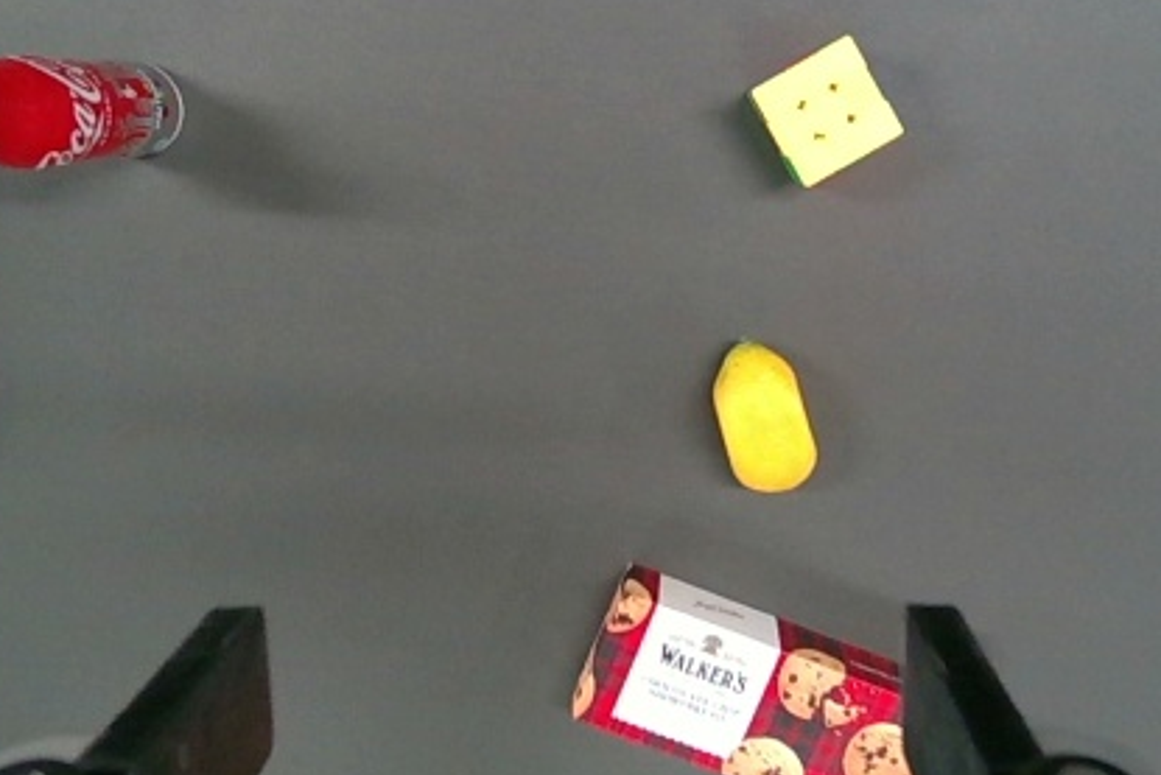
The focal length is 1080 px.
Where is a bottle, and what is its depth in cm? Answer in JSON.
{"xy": [23, 113], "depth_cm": 44.4}
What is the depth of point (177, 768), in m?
0.113
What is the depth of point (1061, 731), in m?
0.636
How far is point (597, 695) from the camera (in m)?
0.578
